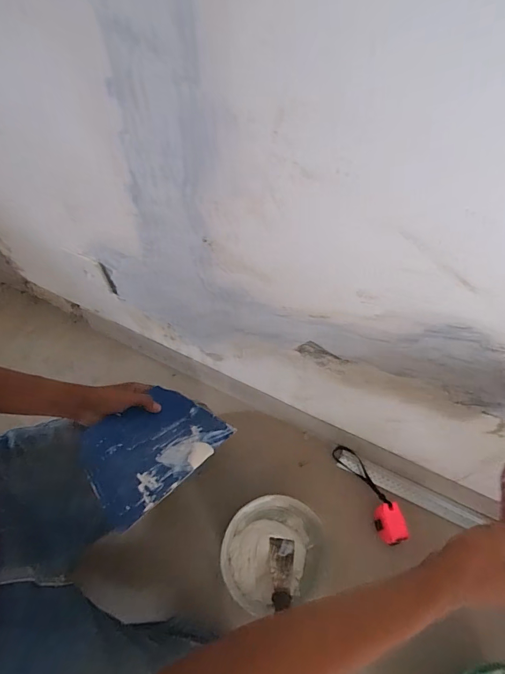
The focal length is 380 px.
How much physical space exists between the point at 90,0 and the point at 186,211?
19.9cm

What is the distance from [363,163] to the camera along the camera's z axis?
31.2 cm

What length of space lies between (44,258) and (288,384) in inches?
21.24

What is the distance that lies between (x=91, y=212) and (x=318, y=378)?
17.14 inches

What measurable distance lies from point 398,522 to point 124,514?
1.608ft

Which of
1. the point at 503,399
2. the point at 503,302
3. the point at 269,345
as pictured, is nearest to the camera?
the point at 503,302

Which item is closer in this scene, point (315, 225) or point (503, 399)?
point (315, 225)

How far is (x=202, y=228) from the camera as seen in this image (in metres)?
0.463

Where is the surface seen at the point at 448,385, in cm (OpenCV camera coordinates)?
(25.2, 6.2, 48.2)

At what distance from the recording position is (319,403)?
70.1cm

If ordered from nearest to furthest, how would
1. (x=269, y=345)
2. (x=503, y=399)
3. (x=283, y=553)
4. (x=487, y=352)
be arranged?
(x=487, y=352), (x=503, y=399), (x=269, y=345), (x=283, y=553)

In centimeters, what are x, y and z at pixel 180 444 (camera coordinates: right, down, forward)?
(-10.8, 16.2, 56.4)

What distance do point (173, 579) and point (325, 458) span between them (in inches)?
14.54

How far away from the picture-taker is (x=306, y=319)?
0.510 meters

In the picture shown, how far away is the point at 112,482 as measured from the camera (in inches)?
20.01

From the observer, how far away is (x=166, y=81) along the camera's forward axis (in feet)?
1.076

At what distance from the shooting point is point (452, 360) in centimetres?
44.4

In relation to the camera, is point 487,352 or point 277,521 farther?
point 277,521

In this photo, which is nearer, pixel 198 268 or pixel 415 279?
pixel 415 279

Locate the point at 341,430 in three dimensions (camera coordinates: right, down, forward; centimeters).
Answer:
(17.8, 18.8, 75.4)

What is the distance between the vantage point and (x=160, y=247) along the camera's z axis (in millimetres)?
535

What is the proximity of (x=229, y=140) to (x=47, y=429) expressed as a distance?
486 mm

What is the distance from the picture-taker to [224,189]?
39.7 centimetres
